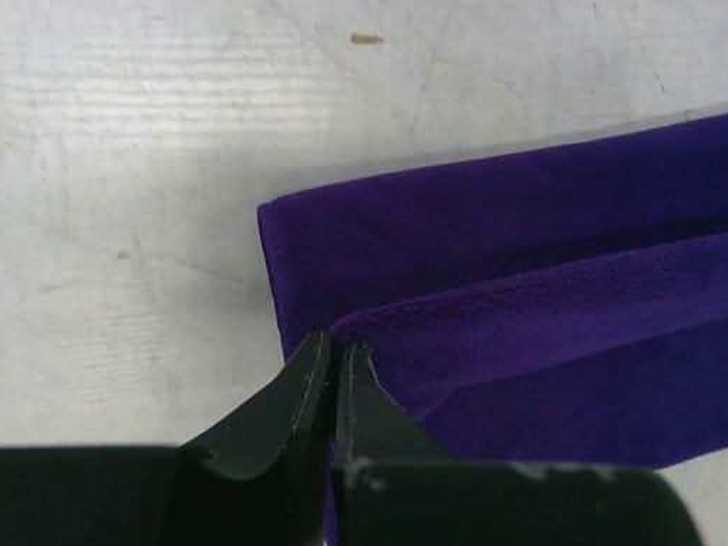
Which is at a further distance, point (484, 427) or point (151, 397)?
point (484, 427)

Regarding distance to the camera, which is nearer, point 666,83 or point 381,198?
point 381,198

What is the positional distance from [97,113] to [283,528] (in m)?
0.188

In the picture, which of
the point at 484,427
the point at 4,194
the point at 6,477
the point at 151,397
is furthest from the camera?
the point at 484,427

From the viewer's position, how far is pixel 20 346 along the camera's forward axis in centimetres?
21.0

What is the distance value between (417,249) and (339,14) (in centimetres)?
9.3

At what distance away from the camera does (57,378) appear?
8.49 inches

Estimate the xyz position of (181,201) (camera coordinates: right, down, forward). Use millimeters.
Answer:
(-69, -27, 212)

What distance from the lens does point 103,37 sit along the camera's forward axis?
195mm

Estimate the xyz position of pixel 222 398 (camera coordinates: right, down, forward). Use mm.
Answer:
(-59, 53, 231)

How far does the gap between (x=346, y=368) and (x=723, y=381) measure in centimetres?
24.1

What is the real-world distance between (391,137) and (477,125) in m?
0.036

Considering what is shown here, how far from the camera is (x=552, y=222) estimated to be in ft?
0.772

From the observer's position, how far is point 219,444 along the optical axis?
0.254 feet

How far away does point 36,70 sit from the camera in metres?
0.192

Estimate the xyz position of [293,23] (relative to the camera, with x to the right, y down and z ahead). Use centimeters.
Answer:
(-2.6, -9.2, 20.7)

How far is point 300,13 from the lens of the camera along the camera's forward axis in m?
0.207

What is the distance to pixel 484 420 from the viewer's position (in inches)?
9.66

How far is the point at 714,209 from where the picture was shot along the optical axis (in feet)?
0.811

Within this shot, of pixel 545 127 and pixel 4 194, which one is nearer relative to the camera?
pixel 4 194

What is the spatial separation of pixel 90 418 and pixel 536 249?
0.642ft

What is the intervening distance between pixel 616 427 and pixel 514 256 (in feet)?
0.344

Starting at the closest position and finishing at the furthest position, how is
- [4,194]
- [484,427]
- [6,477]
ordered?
[6,477]
[4,194]
[484,427]
